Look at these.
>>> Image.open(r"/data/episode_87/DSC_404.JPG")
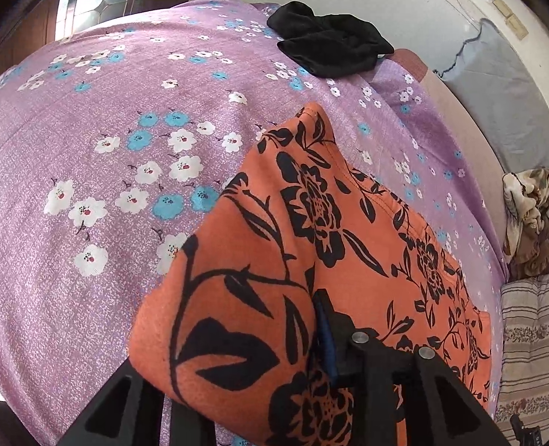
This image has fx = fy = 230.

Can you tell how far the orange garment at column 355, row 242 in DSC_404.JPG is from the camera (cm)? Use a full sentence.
The range from the camera to the orange garment at column 355, row 242 in DSC_404.JPG is 15.8 cm.
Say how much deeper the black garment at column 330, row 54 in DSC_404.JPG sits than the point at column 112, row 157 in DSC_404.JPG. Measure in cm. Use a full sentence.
The distance from the camera to the black garment at column 330, row 54 in DSC_404.JPG exceeds that to the point at column 112, row 157 in DSC_404.JPG by 24.1 cm.
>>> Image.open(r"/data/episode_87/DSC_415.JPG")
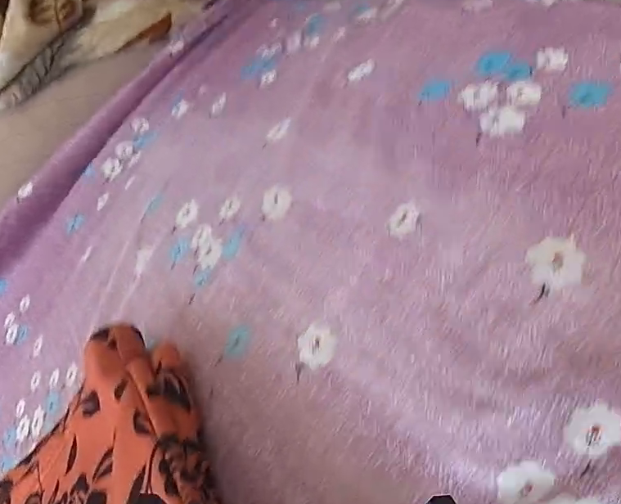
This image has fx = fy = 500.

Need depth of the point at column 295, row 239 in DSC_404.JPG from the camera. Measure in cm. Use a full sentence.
From the lens, the point at column 295, row 239 in DSC_404.JPG is about 12.4 cm away.
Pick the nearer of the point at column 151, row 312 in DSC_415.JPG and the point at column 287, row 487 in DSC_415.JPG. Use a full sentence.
Out of the point at column 151, row 312 in DSC_415.JPG and the point at column 287, row 487 in DSC_415.JPG, closest to the camera is the point at column 287, row 487 in DSC_415.JPG.
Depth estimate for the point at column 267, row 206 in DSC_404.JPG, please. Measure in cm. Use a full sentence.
The camera's distance to the point at column 267, row 206 in DSC_404.JPG comes out to 12.3 cm.
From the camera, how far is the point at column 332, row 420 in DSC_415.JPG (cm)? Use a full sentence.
The estimated depth of the point at column 332, row 420 in DSC_415.JPG from the camera is 20.2 cm.
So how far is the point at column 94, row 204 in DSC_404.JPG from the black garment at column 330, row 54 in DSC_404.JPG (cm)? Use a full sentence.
A straight line from the point at column 94, row 204 in DSC_404.JPG to the black garment at column 330, row 54 in DSC_404.JPG would be 48.1 cm long.
